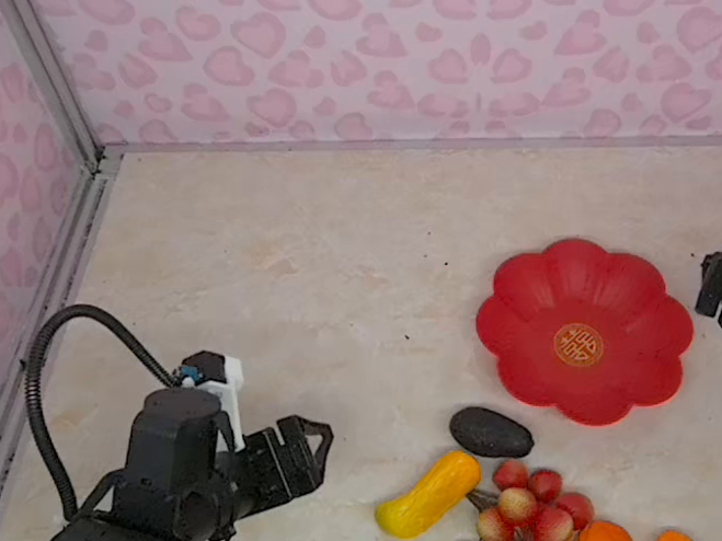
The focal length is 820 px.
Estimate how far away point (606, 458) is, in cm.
92.3
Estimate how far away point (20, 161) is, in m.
1.097
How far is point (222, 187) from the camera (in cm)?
120.0
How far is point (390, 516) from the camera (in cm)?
84.6
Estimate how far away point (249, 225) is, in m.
1.144
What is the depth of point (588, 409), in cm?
91.4
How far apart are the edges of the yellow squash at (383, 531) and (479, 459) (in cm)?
12.3
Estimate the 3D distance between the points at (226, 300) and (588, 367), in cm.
47.2
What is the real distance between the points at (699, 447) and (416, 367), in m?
0.338
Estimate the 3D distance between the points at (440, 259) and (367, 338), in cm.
15.2
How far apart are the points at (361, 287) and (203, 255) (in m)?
0.224
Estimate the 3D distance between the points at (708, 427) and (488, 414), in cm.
25.9
